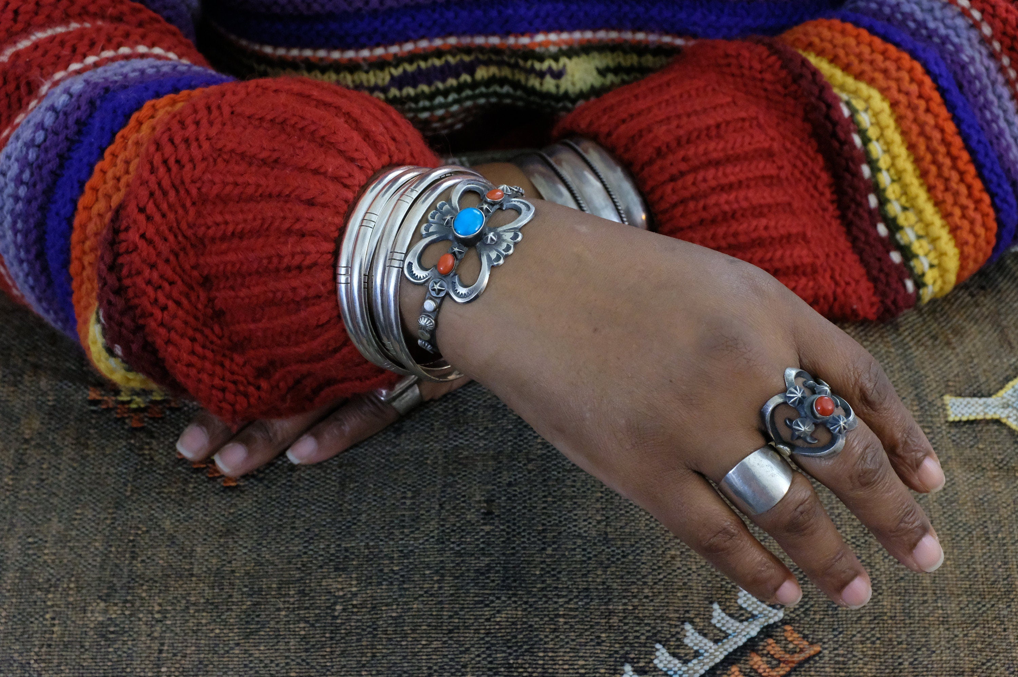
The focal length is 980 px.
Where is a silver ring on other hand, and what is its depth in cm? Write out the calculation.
Location: (807, 416)
Edges: (772, 397), (844, 439)
Apparent size = sqrt((844 - 772)^2 + (439 - 397)^2) = 83 px
Physical size: about 2.6 cm
Depth = focal length * physical size / apparent size = 980 * 2.6 / 83 = 30.7 cm
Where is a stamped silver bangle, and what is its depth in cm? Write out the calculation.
Location: (395, 267)
Edges: (401, 362), (434, 171)
Apparent size = sqrt((434 - 401)^2 + (362 - 171)^2) = 194 px
Physical size: about 6.7 cm
Depth = focal length * physical size / apparent size = 980 * 6.7 / 194 = 33.8 cm
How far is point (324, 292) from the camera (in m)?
0.343
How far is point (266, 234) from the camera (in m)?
0.342
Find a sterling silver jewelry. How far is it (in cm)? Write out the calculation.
Location: (460, 241)
Edges: (417, 343), (503, 186)
Apparent size = sqrt((503 - 417)^2 + (343 - 186)^2) = 179 px
Physical size: about 6.0 cm
Depth = focal length * physical size / apparent size = 980 * 6.0 / 179 = 32.8 cm
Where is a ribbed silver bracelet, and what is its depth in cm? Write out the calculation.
Location: (585, 180)
Edges: (525, 153), (648, 214)
Apparent size = sqrt((648 - 525)^2 + (214 - 153)^2) = 137 px
Physical size: about 5.8 cm
Depth = focal length * physical size / apparent size = 980 * 5.8 / 137 = 41.5 cm
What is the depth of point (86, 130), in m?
0.361
